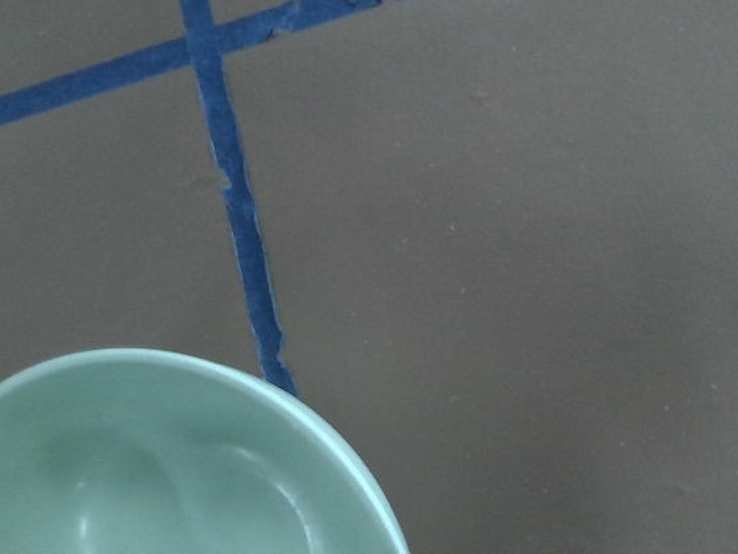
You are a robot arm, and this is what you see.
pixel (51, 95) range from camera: 21 centimetres.
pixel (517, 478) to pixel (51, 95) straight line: 19 centimetres.
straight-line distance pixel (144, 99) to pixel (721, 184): 18 centimetres.
